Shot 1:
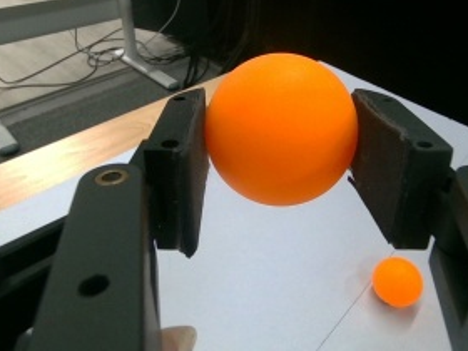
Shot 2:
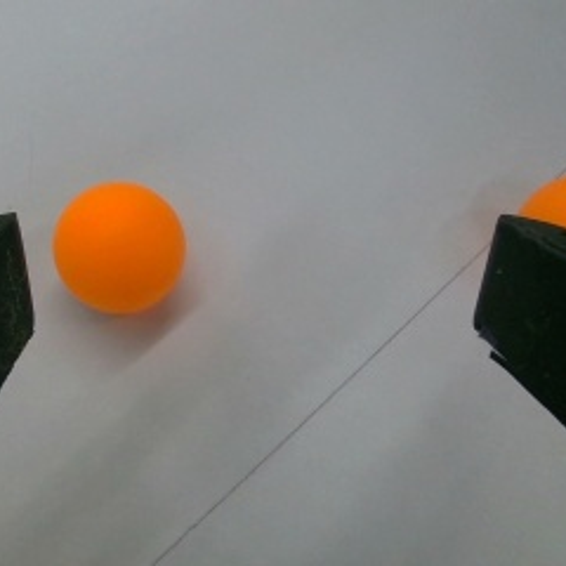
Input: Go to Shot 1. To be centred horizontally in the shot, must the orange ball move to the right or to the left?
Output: Left
